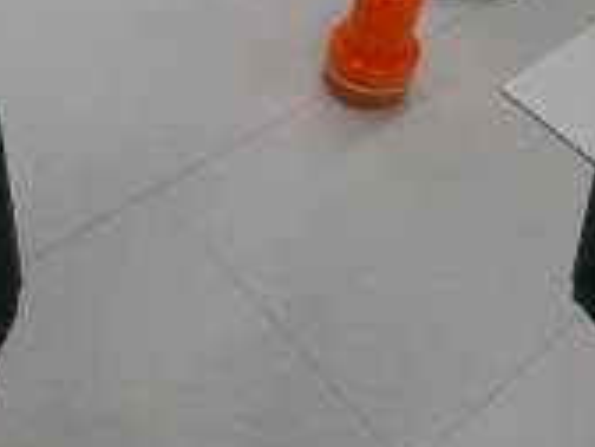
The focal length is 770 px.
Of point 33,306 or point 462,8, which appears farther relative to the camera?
point 462,8

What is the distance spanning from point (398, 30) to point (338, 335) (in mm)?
83

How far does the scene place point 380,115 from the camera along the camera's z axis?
0.222 meters

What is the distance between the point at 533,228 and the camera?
206 millimetres

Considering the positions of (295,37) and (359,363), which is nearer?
(359,363)

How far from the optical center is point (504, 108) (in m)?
0.231

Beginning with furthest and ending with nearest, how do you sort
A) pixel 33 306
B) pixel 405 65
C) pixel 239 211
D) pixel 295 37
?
pixel 295 37 > pixel 405 65 > pixel 239 211 > pixel 33 306

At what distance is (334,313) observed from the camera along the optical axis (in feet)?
0.597

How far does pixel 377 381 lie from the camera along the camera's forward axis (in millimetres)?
173

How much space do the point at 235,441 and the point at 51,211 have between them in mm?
74

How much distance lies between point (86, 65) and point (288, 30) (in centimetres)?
6.3

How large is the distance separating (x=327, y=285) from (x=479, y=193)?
0.174ft

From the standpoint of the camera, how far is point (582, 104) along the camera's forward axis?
0.770ft

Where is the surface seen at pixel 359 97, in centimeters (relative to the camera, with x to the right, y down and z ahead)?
(1.7, -3.5, 21.8)

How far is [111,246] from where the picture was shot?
18.4 cm

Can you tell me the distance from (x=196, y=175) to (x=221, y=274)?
31 millimetres

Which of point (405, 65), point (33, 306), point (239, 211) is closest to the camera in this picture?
point (33, 306)

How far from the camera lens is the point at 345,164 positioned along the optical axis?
210 mm

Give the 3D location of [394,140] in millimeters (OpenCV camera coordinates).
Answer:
(27, -23, 218)

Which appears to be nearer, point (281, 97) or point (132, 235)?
point (132, 235)

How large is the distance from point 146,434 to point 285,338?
0.125 feet

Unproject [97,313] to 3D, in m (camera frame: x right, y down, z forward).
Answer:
(-0.046, 0.021, 0.173)

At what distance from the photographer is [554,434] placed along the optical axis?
0.172 meters
